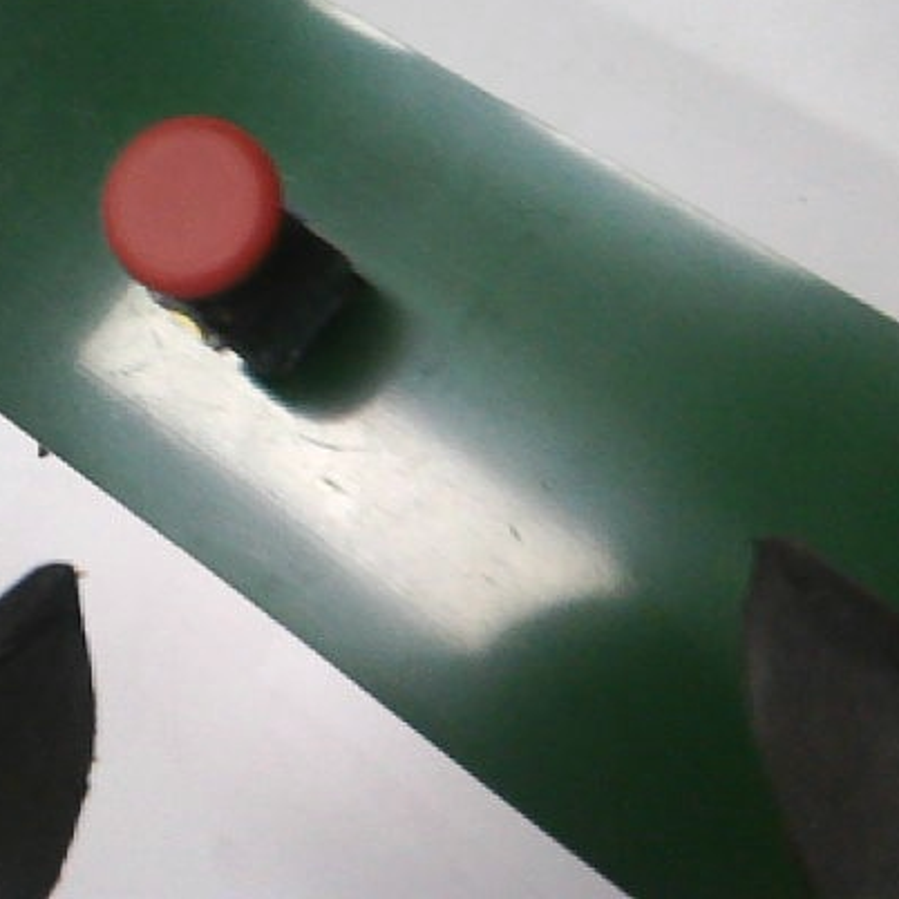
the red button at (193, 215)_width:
3.7 cm
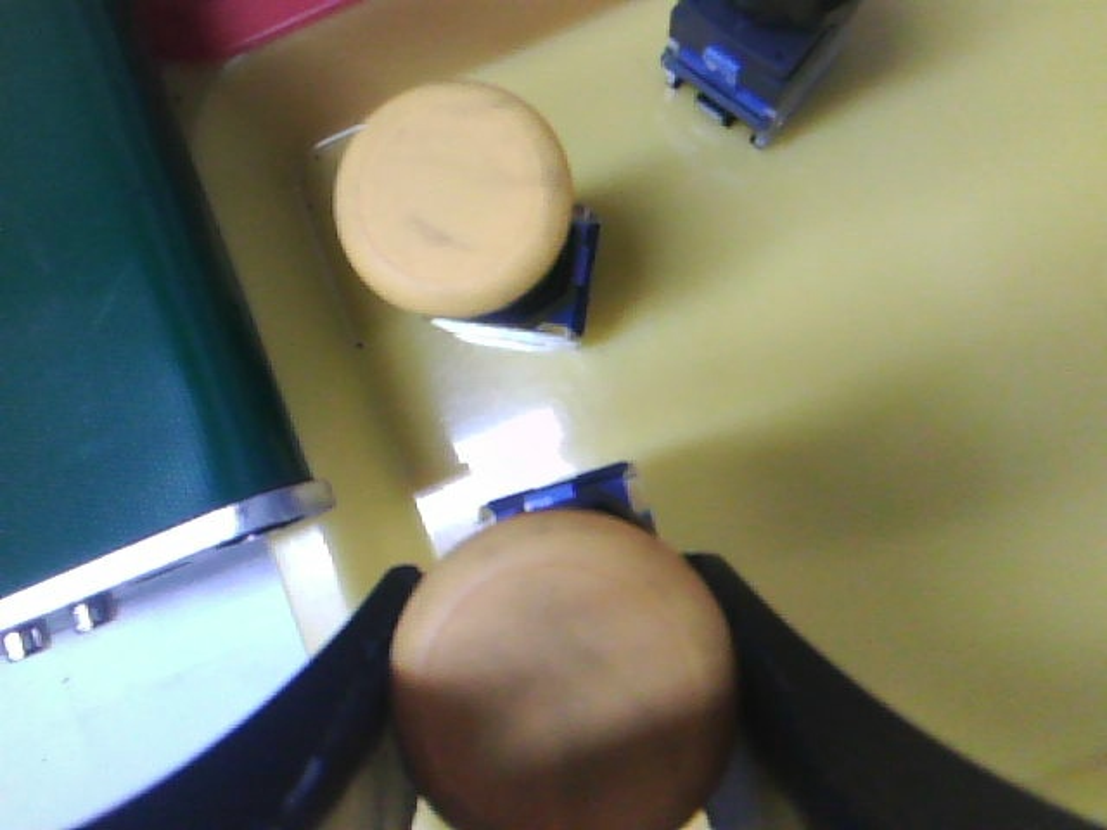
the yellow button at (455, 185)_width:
3.8 cm
